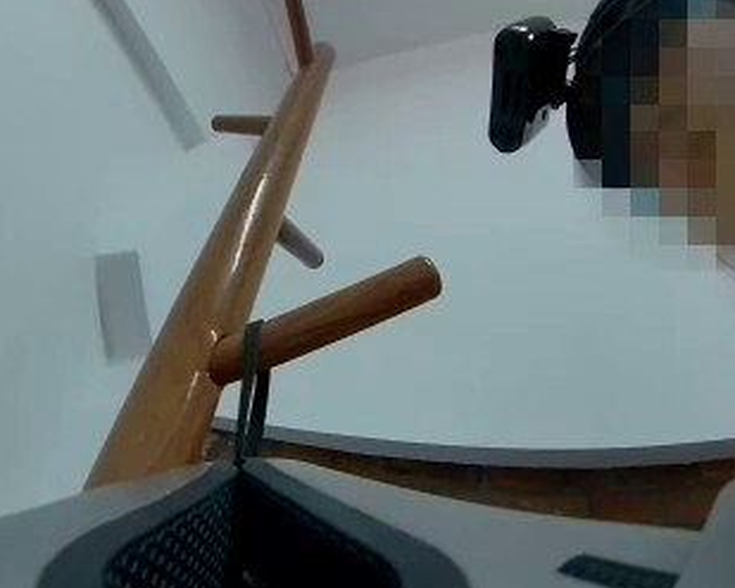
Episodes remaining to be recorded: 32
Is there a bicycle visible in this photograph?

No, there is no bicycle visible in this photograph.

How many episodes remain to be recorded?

32 episodes

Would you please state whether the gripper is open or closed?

It cannot be determined with certainty from this view whether the gripper is open or closed.

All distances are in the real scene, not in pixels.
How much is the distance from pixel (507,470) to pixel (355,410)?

Estimated: 262 millimeters.

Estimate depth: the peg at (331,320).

Its depth is about 138 millimeters.

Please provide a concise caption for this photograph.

A wooden stand with projecting pegs is seen from below against pale walls.

